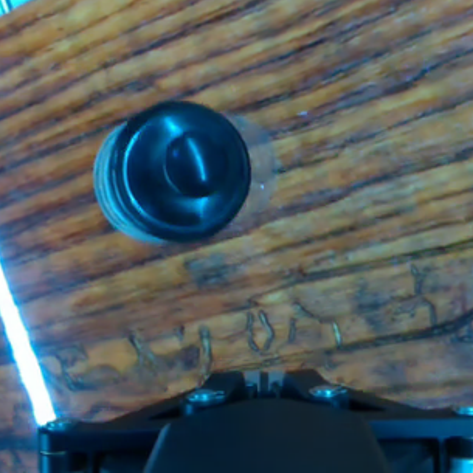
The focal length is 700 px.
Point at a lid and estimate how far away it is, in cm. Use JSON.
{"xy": [179, 160], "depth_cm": 28.1}
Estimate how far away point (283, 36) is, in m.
0.41
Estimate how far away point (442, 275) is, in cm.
39.3
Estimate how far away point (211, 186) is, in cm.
28.5
